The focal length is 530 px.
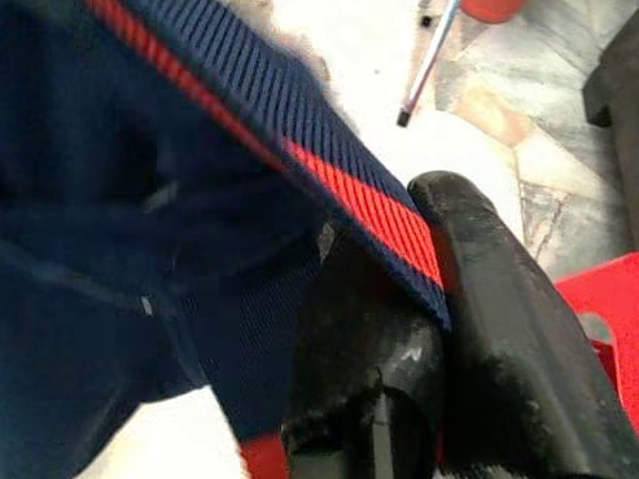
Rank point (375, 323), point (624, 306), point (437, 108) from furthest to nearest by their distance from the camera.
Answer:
point (437, 108) > point (624, 306) > point (375, 323)

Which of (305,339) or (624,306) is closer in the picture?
(305,339)

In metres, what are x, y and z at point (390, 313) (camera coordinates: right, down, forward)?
(0.008, 0.008, 0.057)

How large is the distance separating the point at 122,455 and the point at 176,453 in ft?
0.224

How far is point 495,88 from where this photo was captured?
3.925 feet

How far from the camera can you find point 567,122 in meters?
1.212

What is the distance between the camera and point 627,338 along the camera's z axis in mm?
563

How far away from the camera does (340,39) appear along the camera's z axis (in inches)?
44.71

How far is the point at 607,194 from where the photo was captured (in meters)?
1.140

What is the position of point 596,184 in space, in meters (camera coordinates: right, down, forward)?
(0.608, -0.121, 1.147)

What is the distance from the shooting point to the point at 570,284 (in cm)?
64.5

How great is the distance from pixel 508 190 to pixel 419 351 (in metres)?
1.092

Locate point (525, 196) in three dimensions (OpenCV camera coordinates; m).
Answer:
(0.423, -0.090, 1.079)

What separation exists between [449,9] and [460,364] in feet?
3.396

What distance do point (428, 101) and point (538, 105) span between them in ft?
0.954

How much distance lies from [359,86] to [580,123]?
54.6 centimetres

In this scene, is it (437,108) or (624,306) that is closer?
(624,306)

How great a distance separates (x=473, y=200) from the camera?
0.246 feet

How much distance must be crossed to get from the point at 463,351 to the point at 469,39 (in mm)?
1339

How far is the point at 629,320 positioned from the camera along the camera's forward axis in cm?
56.8

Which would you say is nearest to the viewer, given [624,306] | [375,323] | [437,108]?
[375,323]

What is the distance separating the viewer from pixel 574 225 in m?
1.079
